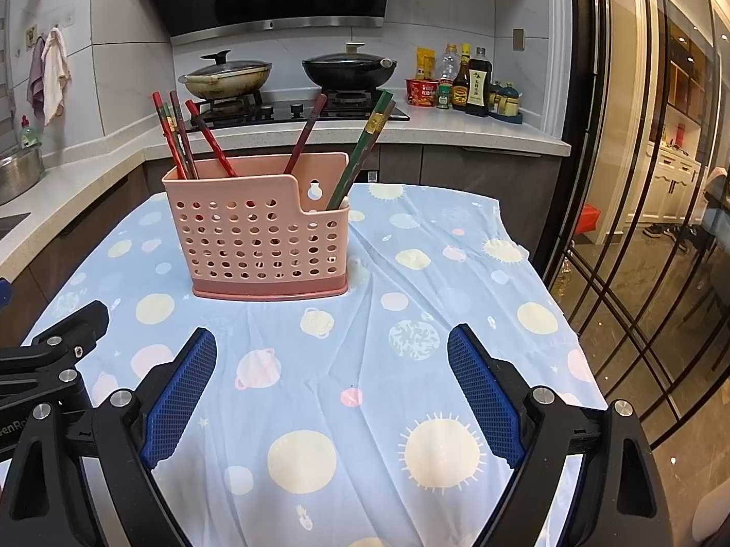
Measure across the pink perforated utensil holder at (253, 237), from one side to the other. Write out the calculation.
Physical size ~ 16.1 cm
Edge pixels: (254, 156), (260, 300)
Apparent size = sqrt((260 - 254)**2 + (300 - 156)**2) = 144 px
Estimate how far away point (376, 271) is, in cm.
39.3
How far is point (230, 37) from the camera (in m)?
1.096
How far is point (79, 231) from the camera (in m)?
0.532
